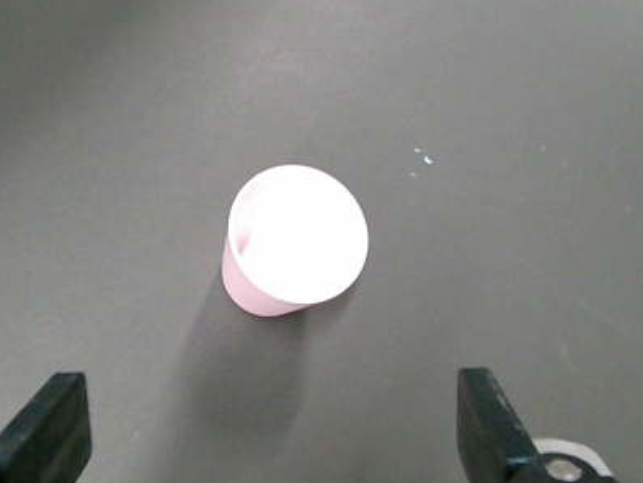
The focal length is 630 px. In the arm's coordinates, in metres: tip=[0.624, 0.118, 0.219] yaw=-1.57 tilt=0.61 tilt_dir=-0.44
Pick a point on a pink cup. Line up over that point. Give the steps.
Pink cup: pixel (289, 265)
Where the gripper would land: (190, 450)
Offset right in the image ~ 0.054 m
Offset up in the image ~ 0.107 m
Image right, in the arm's axes = (cos(yaw), sin(yaw)) = (cos(-1.57), sin(-1.57)) = (0.001, -1.000)
Image up, in the arm's axes = (-sin(yaw), cos(yaw)) = (1.000, 0.001)
Move = offset right * image right + offset up * image up = 0.054 * (0.001, -1.000) + 0.107 * (1.000, 0.001) = (0.107, -0.054) m
New position = tip + move = (0.624, 0.118) + (0.107, -0.054) = (0.731, 0.064) m
Distance to move = sqrt(0.107**2 + (-0.054)**2) = 0.120 m
Lined up before the move (within 0.02 m)? 0.120 >= 0.02, so no
